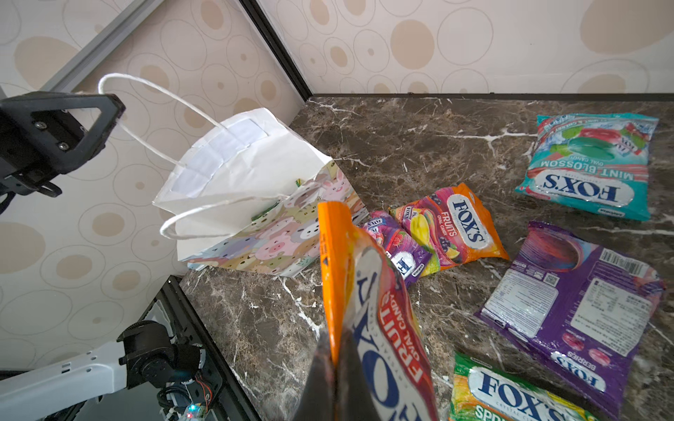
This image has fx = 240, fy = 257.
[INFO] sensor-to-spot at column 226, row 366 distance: 48.1 cm
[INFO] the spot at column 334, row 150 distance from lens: 64.2 cm
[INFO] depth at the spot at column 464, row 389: 27.9 cm
